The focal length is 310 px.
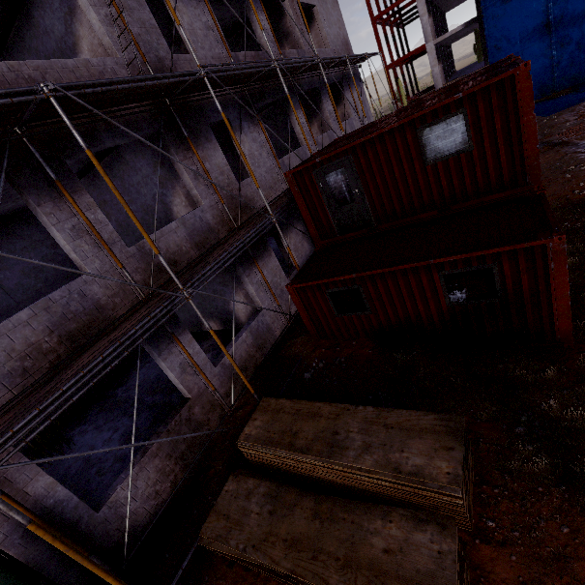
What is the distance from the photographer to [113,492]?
6414 millimetres

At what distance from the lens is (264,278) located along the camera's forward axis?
10.9m

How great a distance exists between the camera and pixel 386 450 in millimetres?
5038

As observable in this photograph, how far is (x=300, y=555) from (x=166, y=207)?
1033 cm

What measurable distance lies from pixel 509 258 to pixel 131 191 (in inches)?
456

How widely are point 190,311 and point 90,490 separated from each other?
729cm

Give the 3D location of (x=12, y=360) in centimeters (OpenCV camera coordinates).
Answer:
(-498, 120, 539)

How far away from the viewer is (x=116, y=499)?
252 inches

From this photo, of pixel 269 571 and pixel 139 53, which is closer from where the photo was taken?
pixel 269 571

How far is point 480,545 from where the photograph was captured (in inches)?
174

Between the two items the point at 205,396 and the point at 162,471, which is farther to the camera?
the point at 205,396

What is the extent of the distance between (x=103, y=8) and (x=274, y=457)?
446 inches

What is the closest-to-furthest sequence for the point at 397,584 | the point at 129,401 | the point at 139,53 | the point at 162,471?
the point at 397,584, the point at 162,471, the point at 139,53, the point at 129,401

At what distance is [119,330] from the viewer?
600cm

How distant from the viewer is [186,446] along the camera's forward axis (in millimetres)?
7864

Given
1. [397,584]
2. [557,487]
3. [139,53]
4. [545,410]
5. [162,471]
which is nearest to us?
[397,584]

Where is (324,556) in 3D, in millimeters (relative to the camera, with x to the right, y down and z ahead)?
(472, 3931, 4546)

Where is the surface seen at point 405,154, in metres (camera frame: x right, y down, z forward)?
(2.90, -3.54, 8.05)

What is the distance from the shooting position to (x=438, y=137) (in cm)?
755

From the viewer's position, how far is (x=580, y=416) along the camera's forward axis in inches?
209

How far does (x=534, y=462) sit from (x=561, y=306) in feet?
9.91

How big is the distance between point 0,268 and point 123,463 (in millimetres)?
8838

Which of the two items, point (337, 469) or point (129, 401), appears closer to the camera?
point (337, 469)
